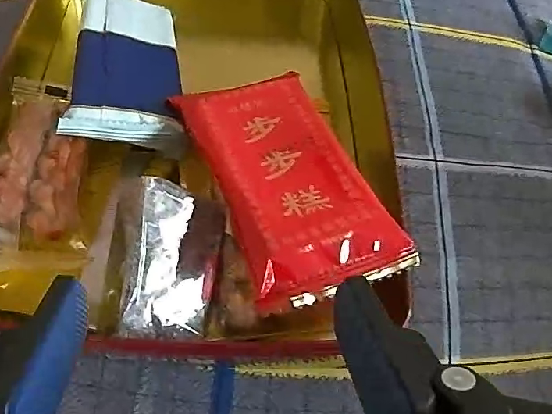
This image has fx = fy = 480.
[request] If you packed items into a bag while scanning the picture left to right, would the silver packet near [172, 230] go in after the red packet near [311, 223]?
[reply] No
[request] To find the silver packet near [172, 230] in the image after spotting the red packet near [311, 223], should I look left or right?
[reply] Left
